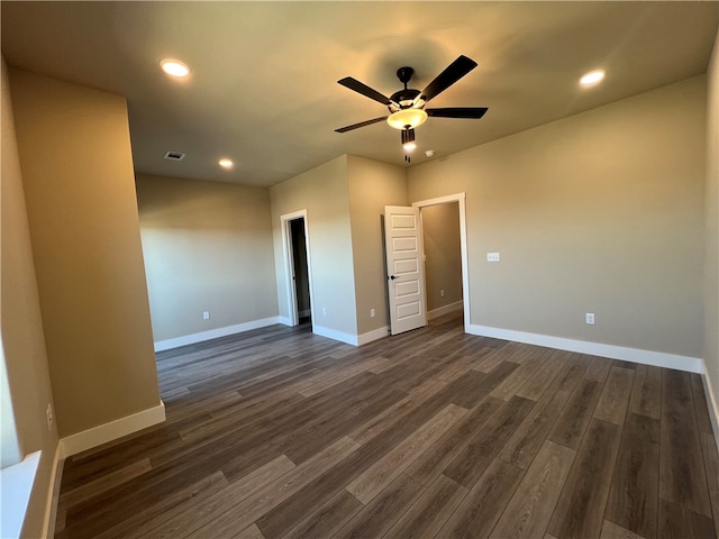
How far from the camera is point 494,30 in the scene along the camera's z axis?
1.88 metres

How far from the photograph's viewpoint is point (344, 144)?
12.1 ft

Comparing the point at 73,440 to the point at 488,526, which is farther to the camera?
the point at 73,440

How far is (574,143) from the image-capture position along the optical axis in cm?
329

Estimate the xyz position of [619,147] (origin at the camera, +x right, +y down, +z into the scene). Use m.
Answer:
(2.73, -1.28, 3.03)

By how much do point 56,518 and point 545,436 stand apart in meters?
3.05

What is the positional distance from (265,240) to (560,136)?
4959 millimetres

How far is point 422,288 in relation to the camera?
16.3 ft

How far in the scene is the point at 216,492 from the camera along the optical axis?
1.72m

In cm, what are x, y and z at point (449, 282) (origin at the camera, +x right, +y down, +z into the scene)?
(187, 27, 596)

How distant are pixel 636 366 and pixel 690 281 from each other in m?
0.97

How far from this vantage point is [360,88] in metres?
1.86

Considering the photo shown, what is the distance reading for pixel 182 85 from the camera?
7.46ft

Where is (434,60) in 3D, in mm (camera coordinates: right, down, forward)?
(557, -1563, 2148)

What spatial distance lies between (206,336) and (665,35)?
250 inches

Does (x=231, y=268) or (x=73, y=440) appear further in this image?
(x=231, y=268)

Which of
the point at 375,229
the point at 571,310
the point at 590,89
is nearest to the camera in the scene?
the point at 590,89

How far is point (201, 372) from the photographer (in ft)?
11.8

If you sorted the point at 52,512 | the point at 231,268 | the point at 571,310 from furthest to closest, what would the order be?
the point at 231,268 > the point at 571,310 > the point at 52,512

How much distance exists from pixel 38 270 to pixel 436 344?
13.3ft

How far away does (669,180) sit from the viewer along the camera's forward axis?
2.79 metres

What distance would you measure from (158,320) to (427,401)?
428 cm

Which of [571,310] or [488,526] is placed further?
[571,310]
